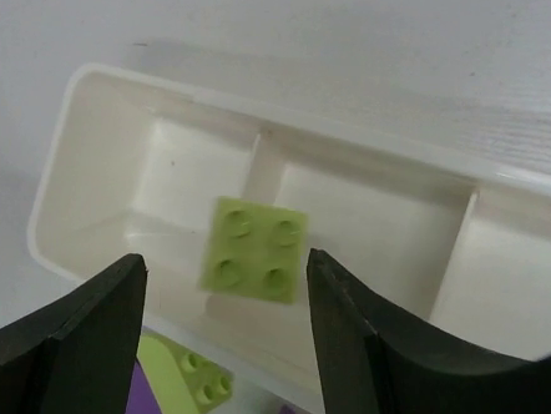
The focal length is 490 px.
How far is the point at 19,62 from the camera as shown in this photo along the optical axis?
0.322 m

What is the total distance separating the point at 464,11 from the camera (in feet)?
0.716

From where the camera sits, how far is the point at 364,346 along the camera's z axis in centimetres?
8.2

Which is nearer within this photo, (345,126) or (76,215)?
(345,126)

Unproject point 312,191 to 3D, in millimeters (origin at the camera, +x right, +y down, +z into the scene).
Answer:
(17, -7, 234)

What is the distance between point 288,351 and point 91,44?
0.217 metres

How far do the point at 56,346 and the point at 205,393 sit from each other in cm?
15.8

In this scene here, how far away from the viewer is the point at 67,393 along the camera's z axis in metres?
0.084

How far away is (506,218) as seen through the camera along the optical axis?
0.202m

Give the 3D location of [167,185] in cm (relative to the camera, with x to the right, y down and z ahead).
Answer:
(-5.9, -1.2, 26.7)

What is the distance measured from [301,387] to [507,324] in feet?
0.294

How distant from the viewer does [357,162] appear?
0.700 feet

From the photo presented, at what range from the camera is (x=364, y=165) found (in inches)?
8.43

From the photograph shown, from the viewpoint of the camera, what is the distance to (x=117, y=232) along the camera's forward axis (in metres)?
0.270

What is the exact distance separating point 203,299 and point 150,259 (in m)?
0.040

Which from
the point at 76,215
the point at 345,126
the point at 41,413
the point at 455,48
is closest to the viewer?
the point at 41,413

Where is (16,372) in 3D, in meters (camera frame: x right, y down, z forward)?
(-0.036, 0.023, 0.066)

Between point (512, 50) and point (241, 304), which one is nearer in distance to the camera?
point (512, 50)

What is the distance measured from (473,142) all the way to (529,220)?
1.54 inches

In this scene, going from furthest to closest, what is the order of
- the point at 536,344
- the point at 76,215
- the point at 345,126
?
the point at 76,215, the point at 536,344, the point at 345,126

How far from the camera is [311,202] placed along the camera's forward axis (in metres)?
0.234

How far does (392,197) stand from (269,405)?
116 millimetres

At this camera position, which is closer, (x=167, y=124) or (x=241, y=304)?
(x=241, y=304)
